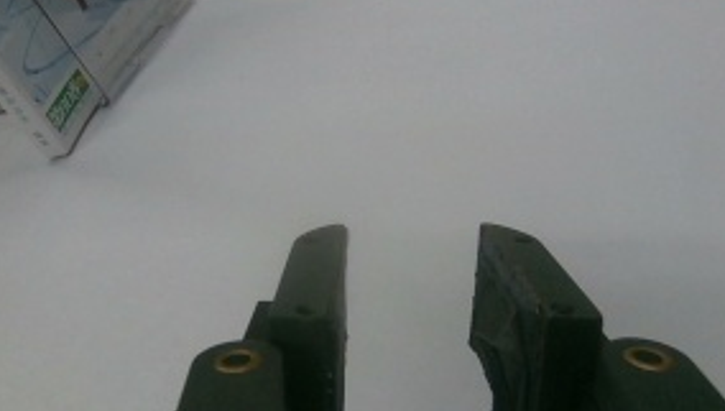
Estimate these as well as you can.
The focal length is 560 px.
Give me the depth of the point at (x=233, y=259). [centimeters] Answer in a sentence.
Relative to the camera, the point at (x=233, y=259) sits at a depth of 24.2 centimeters.

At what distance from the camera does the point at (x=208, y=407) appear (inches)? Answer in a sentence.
The point at (x=208, y=407) sits 2.4 inches from the camera.

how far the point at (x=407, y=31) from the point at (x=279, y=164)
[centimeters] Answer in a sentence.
As the crow flies, the point at (x=407, y=31) to the point at (x=279, y=164) is 11.5 centimeters.

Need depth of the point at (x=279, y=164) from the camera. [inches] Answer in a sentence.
From the viewpoint of this photo, the point at (x=279, y=164) is 10.9 inches away.

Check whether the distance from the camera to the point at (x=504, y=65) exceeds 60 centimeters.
No.

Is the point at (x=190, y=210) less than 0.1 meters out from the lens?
No.

